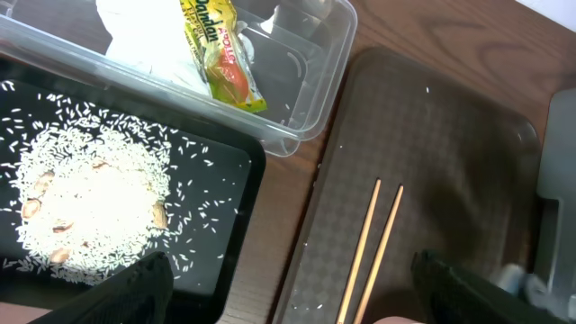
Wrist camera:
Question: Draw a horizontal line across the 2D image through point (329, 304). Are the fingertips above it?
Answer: Yes

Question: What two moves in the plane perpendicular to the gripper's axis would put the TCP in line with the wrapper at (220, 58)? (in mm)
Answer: 67 mm to the left, then 38 mm up

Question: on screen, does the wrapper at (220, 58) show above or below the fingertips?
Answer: Above

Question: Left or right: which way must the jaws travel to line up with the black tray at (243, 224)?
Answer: Left

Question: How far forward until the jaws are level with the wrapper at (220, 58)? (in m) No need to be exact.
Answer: 0.23 m

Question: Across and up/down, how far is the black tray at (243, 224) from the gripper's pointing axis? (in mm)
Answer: 49 mm to the left, then 122 mm down

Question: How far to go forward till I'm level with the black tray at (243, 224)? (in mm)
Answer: 177 mm

